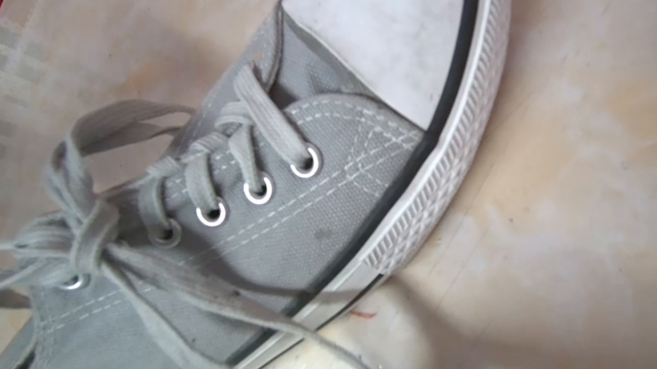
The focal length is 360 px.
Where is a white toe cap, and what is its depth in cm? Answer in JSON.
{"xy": [376, 0], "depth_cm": 9.9}
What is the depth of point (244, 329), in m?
0.12
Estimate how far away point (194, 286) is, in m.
0.10
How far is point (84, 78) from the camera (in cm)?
27.1
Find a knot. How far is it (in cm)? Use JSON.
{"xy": [96, 230], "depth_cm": 9.8}
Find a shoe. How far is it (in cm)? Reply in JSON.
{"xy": [181, 272], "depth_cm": 10.5}
